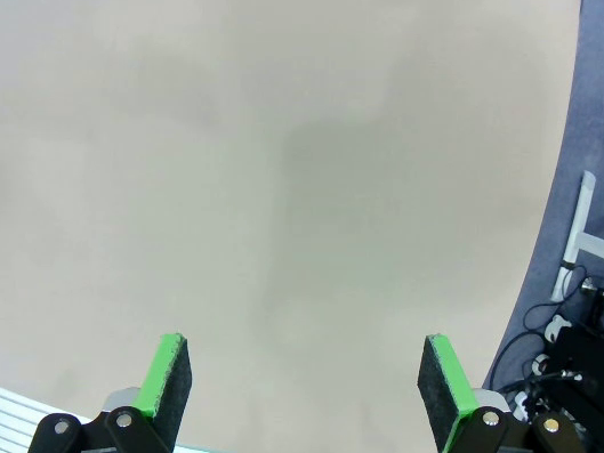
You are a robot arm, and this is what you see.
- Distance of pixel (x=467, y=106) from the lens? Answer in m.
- I'd estimate 0.31 m.
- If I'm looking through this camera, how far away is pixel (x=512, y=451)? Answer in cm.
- Roughly 8 cm from the viewpoint.
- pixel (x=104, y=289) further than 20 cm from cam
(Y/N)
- Y
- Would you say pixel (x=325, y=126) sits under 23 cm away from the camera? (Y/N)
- N
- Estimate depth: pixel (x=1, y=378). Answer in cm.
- Close to 31 cm.
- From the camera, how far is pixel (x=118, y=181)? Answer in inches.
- Approximately 12 in.
